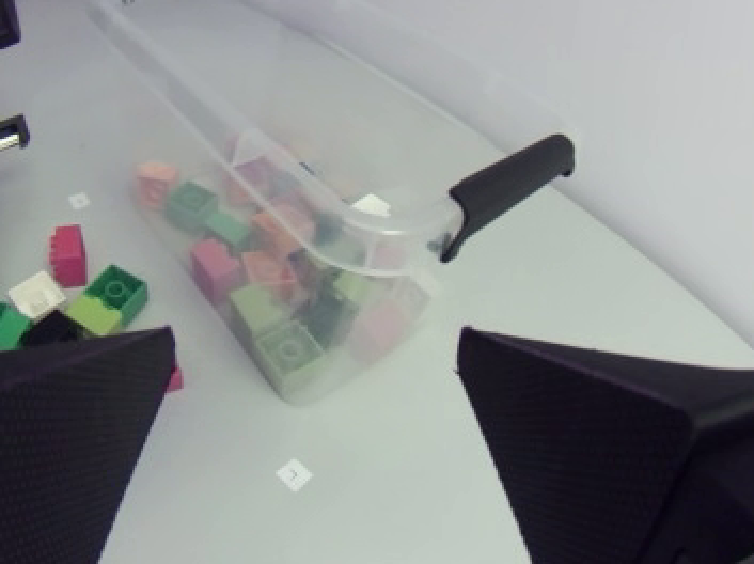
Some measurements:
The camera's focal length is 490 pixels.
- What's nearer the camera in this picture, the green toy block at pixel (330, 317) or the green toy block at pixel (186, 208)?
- The green toy block at pixel (330, 317).
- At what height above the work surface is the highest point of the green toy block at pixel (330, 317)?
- 4.7 inches.
